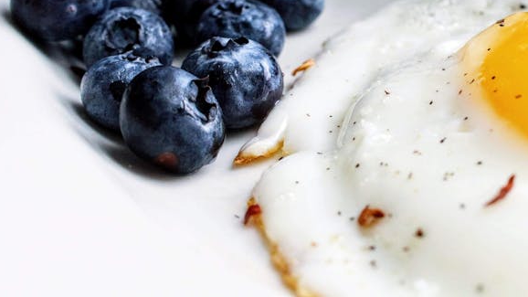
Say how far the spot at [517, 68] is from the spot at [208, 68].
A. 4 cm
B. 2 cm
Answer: A. 4 cm
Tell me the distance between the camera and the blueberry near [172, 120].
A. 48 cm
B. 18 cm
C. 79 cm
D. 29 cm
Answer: B. 18 cm
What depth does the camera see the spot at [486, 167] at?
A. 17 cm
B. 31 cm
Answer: A. 17 cm
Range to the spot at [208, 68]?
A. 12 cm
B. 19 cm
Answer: B. 19 cm
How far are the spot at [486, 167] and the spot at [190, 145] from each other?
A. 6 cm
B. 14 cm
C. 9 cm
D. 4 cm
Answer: D. 4 cm
